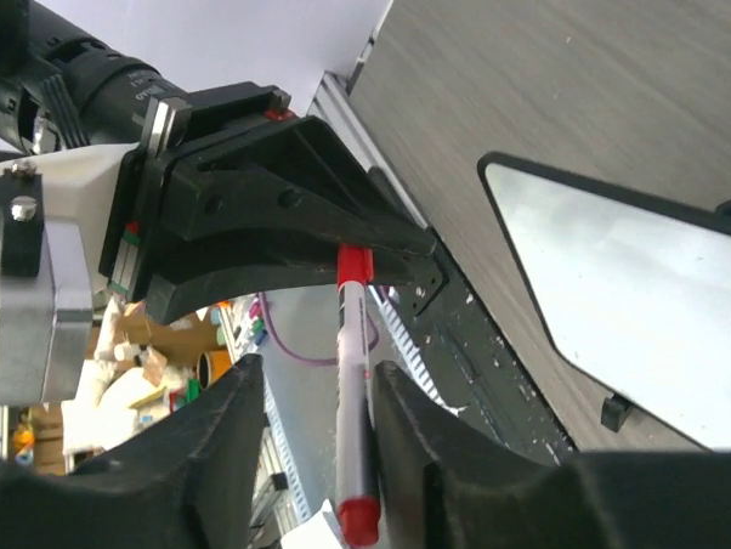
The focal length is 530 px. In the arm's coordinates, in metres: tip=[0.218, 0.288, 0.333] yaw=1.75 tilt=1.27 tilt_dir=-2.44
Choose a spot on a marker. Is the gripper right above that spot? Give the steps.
Marker: pixel (355, 464)
Where the gripper would land: (682, 356)
Gap right in the picture ≈ 0.030 m, ignoring height (the point only appears left of the landing spot because of the viewpoint)
Gap up in the picture ≈ -0.023 m
Picture right, in the arm's axes = (cos(yaw), sin(yaw)) = (cos(1.75), sin(1.75)) = (-0.178, 0.984)
Picture up, in the arm's axes = (-sin(yaw), cos(yaw)) = (-0.984, -0.178)
Move = gap right × picture right + gap up × picture up = 0.030 × (-0.178, 0.984) + (-0.023) × (-0.984, -0.178) = (0.017, 0.034) m
Goal = tip + move = (0.218, 0.288) + (0.017, 0.034) = (0.235, 0.322) m
Distance to move = √(0.017² + 0.034²) = 0.038 m
Lined up (within 0.02 m)? 0.038 ≥ 0.02, so no
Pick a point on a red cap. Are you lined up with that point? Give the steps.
Red cap: pixel (362, 509)
Where the gripper would land: (682, 356)
Gap right in the picture ≈ 0.037 m, ignoring height (the point only appears left of the landing spot because of the viewpoint)
Gap up in the picture ≈ -0.030 m
Picture right, in the arm's axes = (cos(yaw), sin(yaw)) = (cos(1.75), sin(1.75)) = (-0.178, 0.984)
Picture up, in the arm's axes = (-sin(yaw), cos(yaw)) = (-0.984, -0.178)
Move = gap right × picture right + gap up × picture up = 0.037 × (-0.178, 0.984) + (-0.030) × (-0.984, -0.178) = (0.023, 0.042) m
Goal = tip + move = (0.218, 0.288) + (0.023, 0.042) = (0.241, 0.330) m
Distance to move = √(0.023² + 0.042²) = 0.048 m
Lined up (within 0.02 m)? 0.048 ≥ 0.02, so no
